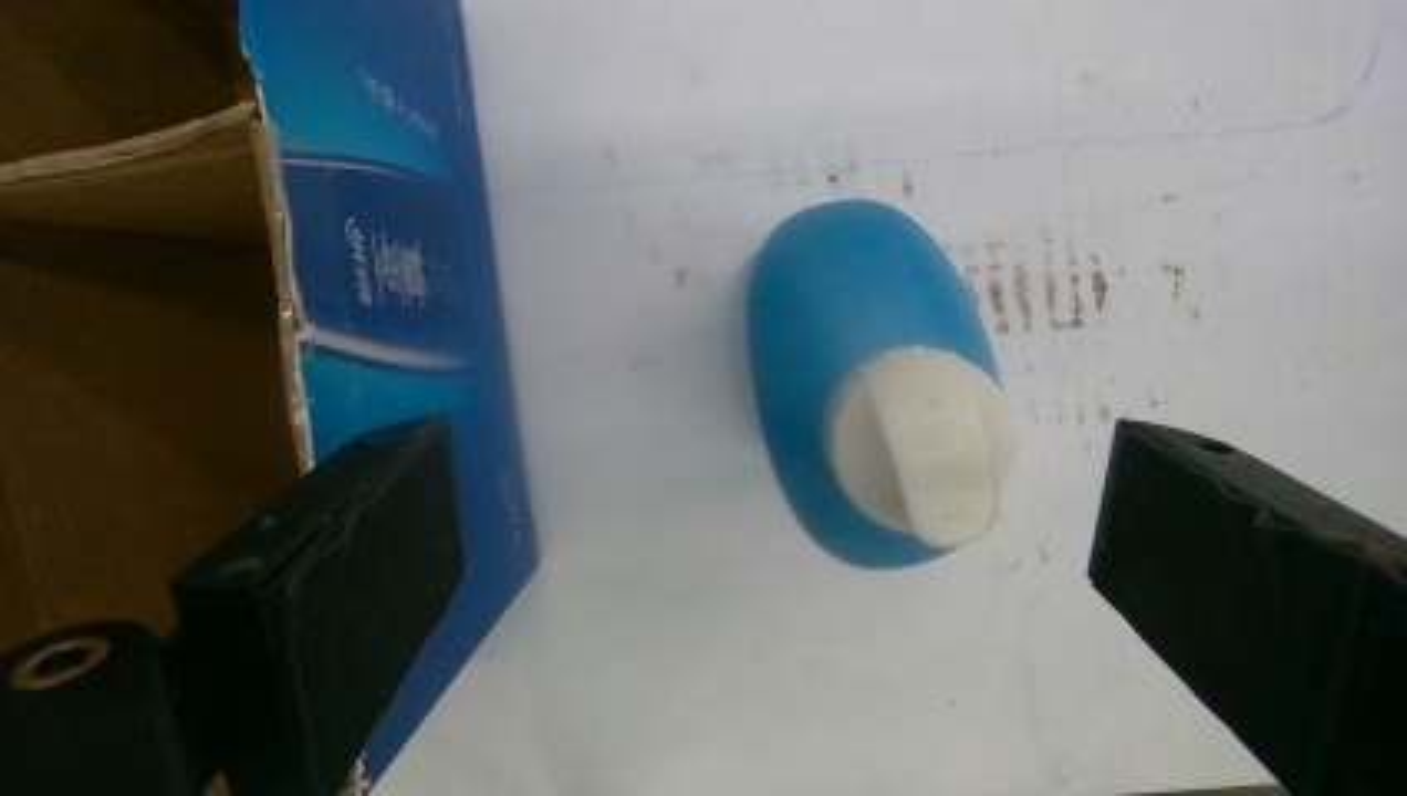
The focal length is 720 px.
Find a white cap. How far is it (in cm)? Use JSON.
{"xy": [920, 422], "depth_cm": 12.0}
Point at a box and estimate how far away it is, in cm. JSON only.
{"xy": [250, 313], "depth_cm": 28.5}
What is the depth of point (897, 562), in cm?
15.1
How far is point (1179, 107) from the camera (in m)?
0.303
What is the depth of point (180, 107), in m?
0.261
